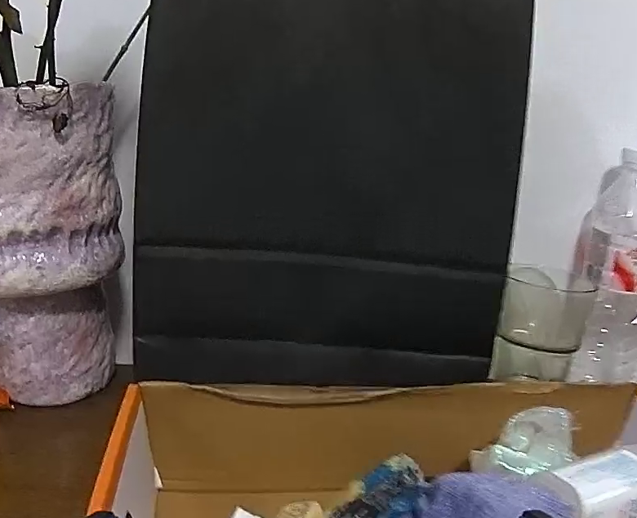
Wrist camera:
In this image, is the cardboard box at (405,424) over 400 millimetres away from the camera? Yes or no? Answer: no
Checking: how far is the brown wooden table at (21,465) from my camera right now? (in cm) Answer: Close to 34.9 centimetres.
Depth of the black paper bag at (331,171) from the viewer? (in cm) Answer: Estimated at 39.3 centimetres.
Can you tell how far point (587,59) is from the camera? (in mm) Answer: Roughly 479 millimetres from the viewpoint.
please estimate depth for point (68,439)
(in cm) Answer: The camera is 38.3 centimetres from point (68,439).
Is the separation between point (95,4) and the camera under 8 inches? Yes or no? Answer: no
